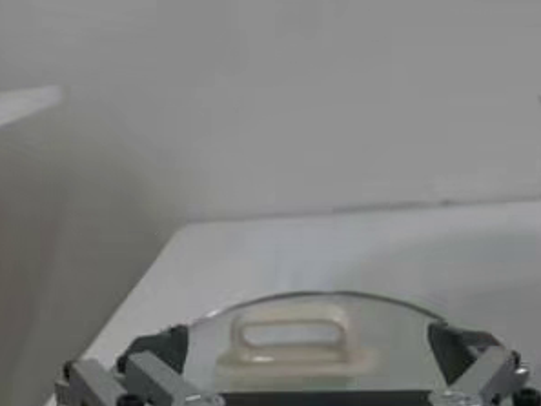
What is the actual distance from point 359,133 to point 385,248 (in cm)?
15.9

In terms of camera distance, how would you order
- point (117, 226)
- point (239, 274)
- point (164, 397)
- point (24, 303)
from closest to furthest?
point (164, 397) → point (239, 274) → point (117, 226) → point (24, 303)

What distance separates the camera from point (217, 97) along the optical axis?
0.75 meters

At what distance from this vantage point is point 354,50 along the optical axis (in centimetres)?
70.1

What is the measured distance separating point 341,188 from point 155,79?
271 mm

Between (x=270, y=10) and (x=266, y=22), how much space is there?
0.01 metres

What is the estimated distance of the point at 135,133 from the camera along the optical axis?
77.8 centimetres

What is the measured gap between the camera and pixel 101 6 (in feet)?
2.39

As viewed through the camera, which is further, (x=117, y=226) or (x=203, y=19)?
(x=117, y=226)

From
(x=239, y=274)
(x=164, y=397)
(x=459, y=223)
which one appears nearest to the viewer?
(x=164, y=397)

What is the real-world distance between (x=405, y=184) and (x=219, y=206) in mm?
243

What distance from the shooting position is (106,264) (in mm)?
850

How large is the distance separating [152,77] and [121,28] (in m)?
0.07

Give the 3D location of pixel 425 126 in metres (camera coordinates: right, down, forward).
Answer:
(0.188, -0.093, 0.720)

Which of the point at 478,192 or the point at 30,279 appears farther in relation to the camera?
the point at 30,279

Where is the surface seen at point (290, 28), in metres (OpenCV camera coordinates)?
(0.024, -0.206, 0.704)

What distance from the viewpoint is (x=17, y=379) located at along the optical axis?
944 mm

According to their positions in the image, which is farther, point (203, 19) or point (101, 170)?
point (101, 170)

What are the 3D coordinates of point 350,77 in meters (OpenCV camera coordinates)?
(0.096, -0.150, 0.713)

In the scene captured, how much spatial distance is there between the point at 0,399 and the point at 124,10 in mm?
651

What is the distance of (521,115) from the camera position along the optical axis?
699mm

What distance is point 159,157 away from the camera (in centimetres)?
78.5

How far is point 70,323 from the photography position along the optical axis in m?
0.89
